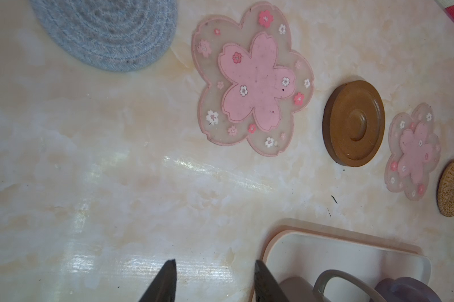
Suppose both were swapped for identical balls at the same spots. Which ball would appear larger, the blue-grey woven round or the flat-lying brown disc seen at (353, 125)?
the blue-grey woven round
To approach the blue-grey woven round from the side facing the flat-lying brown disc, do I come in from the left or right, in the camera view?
right
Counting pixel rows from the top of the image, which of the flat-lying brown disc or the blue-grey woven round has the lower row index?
the blue-grey woven round
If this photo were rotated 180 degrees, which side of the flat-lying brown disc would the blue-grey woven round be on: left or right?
right
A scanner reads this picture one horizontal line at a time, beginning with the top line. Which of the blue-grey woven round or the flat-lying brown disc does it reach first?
the blue-grey woven round
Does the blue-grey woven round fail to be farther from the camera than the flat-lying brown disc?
yes
